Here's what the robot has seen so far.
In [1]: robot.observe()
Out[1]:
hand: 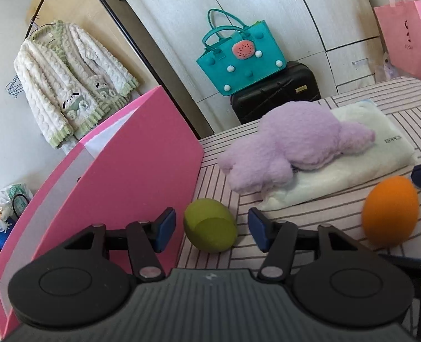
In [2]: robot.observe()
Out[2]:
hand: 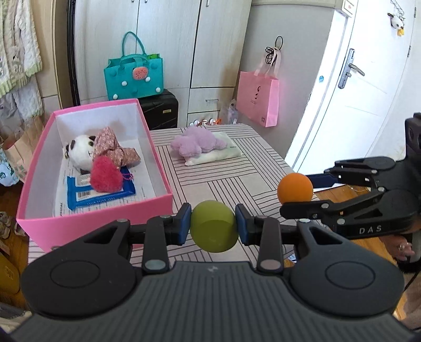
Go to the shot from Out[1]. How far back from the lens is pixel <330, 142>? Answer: Roughly 4.9 in from the viewpoint.
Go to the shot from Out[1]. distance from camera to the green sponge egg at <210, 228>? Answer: About 5.6 in.
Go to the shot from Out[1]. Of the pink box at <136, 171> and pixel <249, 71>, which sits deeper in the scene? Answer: Looks like pixel <249, 71>.
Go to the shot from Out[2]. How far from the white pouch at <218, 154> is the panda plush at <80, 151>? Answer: About 11.5 in, straight-line.
